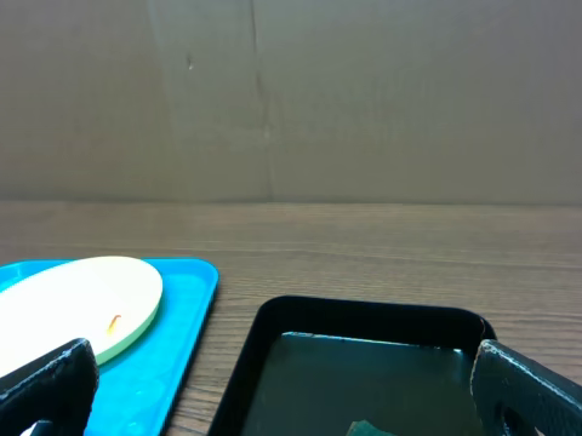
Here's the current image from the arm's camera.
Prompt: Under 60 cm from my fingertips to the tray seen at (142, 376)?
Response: yep

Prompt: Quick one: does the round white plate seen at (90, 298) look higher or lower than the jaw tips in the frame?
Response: higher

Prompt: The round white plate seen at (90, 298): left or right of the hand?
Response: left

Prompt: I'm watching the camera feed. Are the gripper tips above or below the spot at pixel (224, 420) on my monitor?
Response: above

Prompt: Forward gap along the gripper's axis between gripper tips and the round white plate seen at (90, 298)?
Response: roughly 11.0 in

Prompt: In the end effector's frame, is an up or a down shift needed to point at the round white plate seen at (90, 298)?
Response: down

